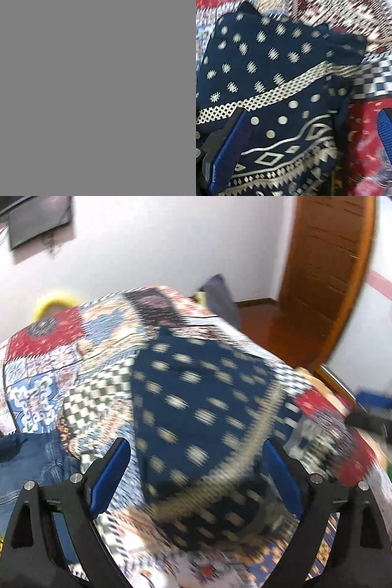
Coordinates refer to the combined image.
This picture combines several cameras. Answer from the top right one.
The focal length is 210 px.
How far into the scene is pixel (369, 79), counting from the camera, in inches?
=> 10.8 inches
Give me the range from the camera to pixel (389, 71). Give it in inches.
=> 11.0 inches
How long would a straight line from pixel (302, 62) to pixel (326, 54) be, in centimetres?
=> 2.9 centimetres
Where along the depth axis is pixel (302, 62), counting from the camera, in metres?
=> 0.223 metres
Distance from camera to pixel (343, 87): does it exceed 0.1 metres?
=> yes
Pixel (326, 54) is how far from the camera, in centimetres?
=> 22.8 centimetres
